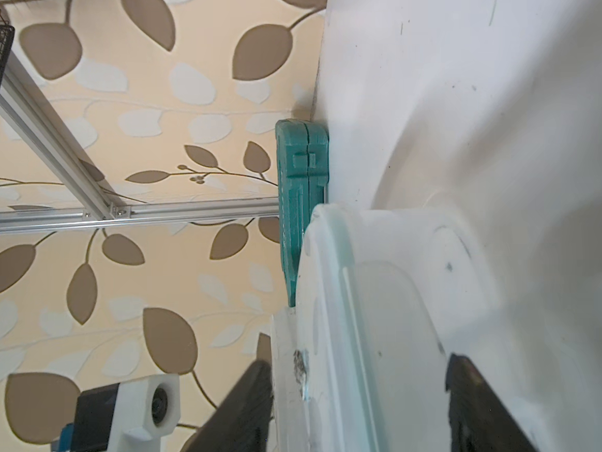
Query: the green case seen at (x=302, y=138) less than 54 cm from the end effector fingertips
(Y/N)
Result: Y
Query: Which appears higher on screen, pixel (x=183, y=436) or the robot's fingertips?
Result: the robot's fingertips
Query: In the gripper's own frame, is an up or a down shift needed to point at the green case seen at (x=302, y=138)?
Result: down
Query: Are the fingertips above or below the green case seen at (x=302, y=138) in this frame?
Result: below
